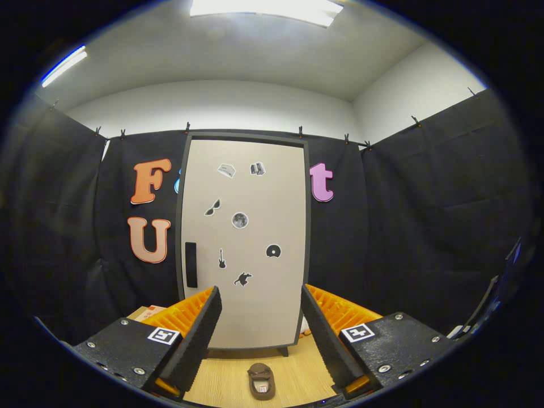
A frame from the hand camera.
Let me know the depth of the surface at (242, 80). Measure in inches. No need to be exact. Number only.

64

In terms of distance to the camera, which is greater: the shoe cabinet located at (246, 186) or the black handle located at (190, 264)?

shoe cabinet

I'd like the distance from the camera to the surface at (165, 84). Measure in inches. No need to be exact. Number only.

53

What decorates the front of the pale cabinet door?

Black-and-white stickers

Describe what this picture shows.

A two-fingered gripper with orange-lined jaws faces a pale, dark-framed cabinet with stickers on its door, with a brown slipper-like shoe on the wooden surface in front and black curtains with colourful letters behind.

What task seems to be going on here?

The gripper seems to be about to open the cabinet or pick up the brown shoe in front of it, perhaps to put the shoe away.

